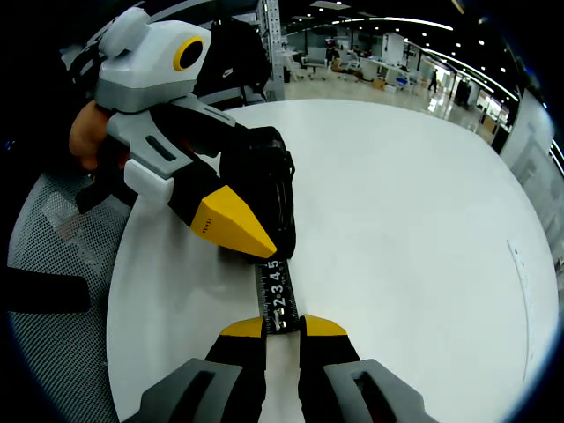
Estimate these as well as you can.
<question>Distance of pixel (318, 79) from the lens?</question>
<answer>3.018 m.</answer>
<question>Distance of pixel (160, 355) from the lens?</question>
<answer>0.105 m.</answer>
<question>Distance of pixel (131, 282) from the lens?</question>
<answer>0.143 m.</answer>
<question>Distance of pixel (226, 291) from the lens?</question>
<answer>0.141 m.</answer>
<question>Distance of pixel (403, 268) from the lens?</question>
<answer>0.141 m.</answer>
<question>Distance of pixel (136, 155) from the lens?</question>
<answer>0.078 m.</answer>
